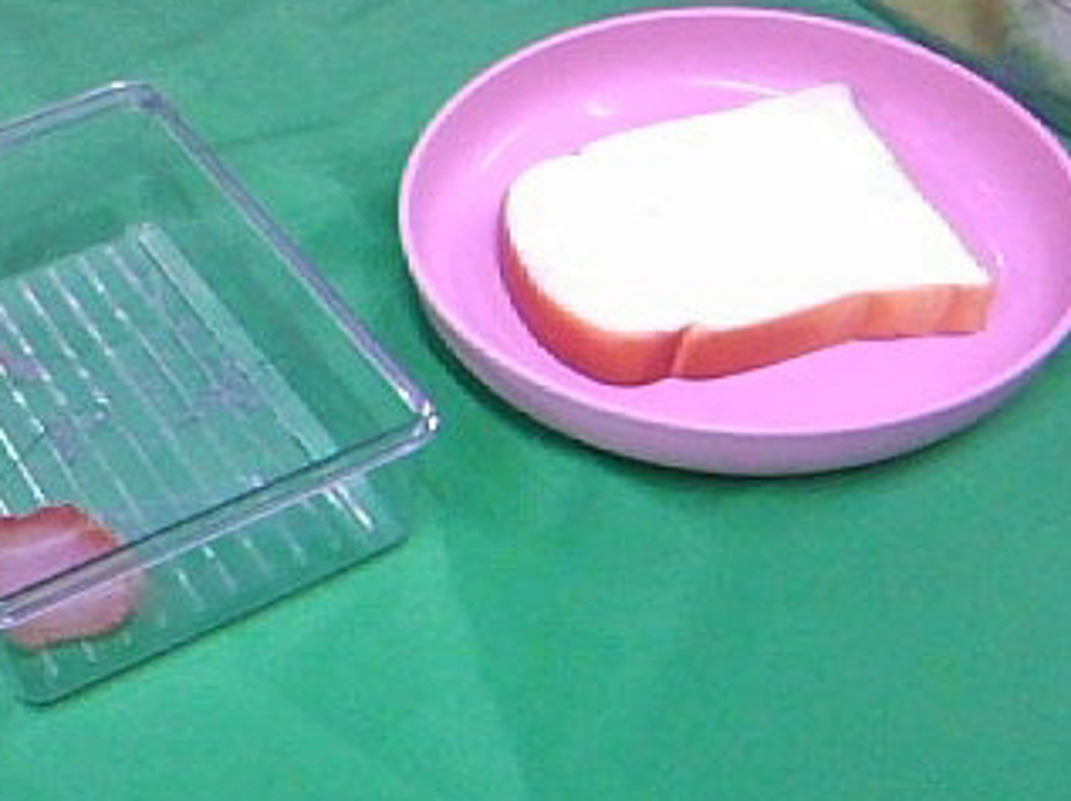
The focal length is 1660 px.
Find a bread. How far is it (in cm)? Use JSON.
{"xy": [751, 234], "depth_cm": 51.5}
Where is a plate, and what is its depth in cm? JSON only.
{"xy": [863, 400], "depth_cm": 49.7}
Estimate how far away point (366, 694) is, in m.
0.44
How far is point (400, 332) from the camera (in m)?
0.53
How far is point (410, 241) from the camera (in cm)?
51.6
